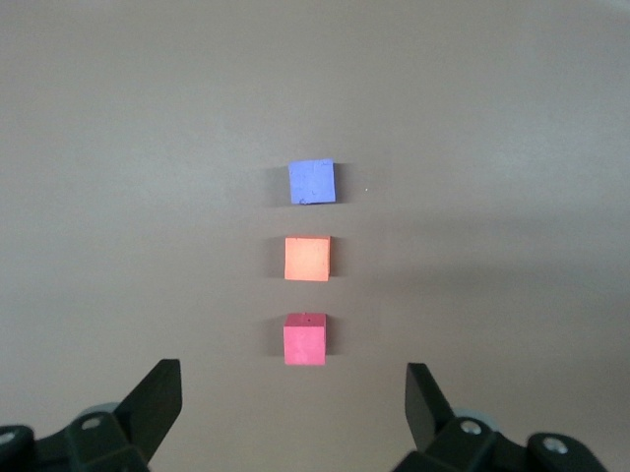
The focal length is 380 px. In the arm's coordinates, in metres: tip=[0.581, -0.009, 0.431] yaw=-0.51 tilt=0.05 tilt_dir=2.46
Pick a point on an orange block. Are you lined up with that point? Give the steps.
Orange block: pixel (307, 253)
Going straight down, the gripper lands at: (323, 262)
Gap right in the picture ≈ -0.023 m
Gap up in the picture ≈ 0.014 m
Picture right, in the arm's axes = (cos(yaw), sin(yaw)) = (cos(-0.51), sin(-0.51)) = (0.873, -0.488)
Picture up, in the arm's axes = (-sin(yaw), cos(yaw)) = (0.488, 0.873)
Move = gap right · picture right + gap up · picture up = -0.023 · (0.873, -0.488) + 0.014 · (0.488, 0.873) = (-0.013, 0.023) m
Target = tip + move = (0.581, -0.009) + (-0.013, 0.023) = (0.568, 0.014) m
Length of the move = √((-0.013)² + 0.023²) = 0.026 m
Lined up (within 0.02 m)? 0.026 ≥ 0.02, so no
